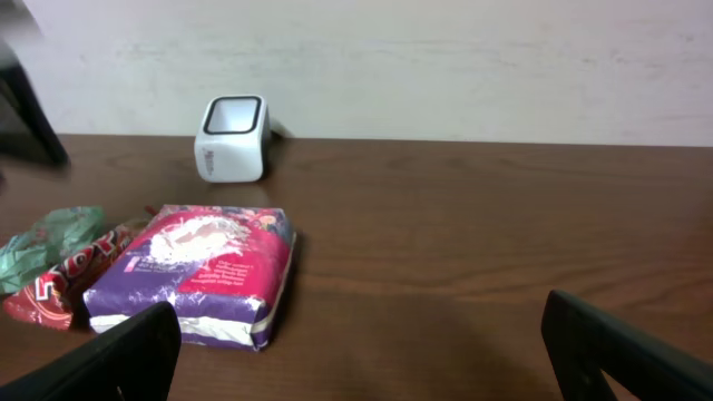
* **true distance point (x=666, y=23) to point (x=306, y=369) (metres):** 0.619
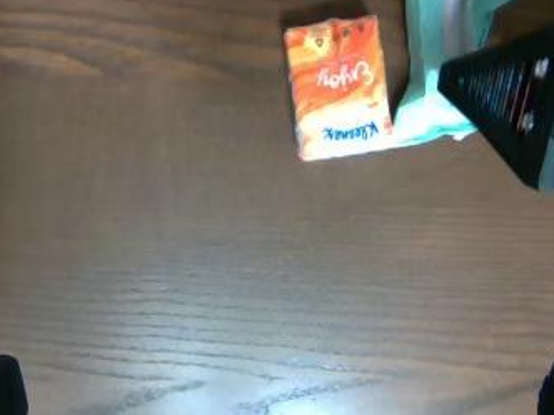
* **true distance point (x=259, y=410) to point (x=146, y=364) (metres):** 0.074
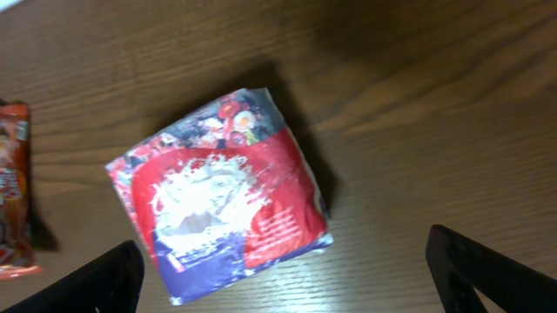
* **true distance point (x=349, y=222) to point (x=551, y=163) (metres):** 0.151
